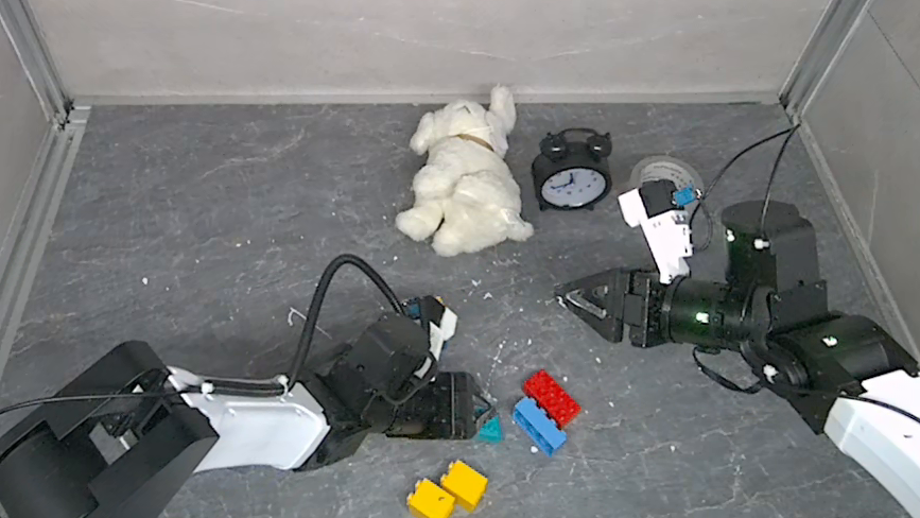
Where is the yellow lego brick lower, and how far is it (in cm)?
(434, 504), 81.8 cm
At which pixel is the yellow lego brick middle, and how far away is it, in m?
(468, 487), 0.831 m
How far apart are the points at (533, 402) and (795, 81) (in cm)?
72.0
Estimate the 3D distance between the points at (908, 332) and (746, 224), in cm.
61.5
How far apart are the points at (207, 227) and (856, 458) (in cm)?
80.5
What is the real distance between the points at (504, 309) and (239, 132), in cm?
49.2
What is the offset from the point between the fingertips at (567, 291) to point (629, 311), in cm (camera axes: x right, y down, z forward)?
3.7, 0.5, -7.9
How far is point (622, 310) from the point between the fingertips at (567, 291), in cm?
9.2
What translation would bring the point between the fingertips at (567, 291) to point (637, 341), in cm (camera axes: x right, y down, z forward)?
3.8, 2.7, -9.9
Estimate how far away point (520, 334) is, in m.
0.974
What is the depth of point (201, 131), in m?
1.200
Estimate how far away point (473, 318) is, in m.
0.991
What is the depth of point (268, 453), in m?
0.605
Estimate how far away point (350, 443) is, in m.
0.695
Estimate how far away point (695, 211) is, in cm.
70.2
